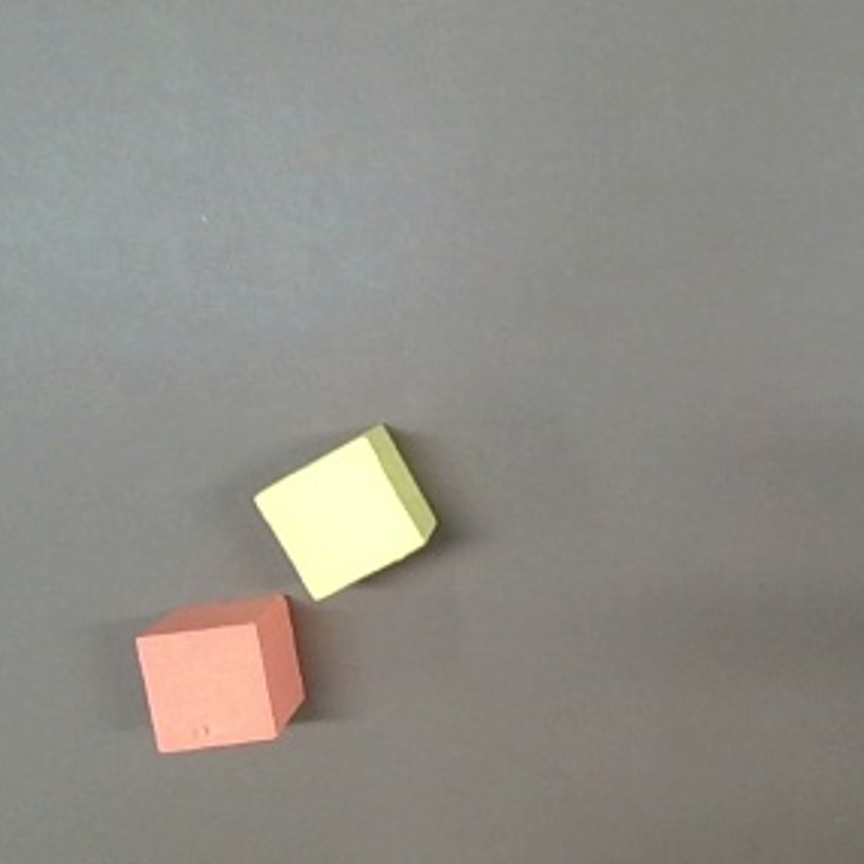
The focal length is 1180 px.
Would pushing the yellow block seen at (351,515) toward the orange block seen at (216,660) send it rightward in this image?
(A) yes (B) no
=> B
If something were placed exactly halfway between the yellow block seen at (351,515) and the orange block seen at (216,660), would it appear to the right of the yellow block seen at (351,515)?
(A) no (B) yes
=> A
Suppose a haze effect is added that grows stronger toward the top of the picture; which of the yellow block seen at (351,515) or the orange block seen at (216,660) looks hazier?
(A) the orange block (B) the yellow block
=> B
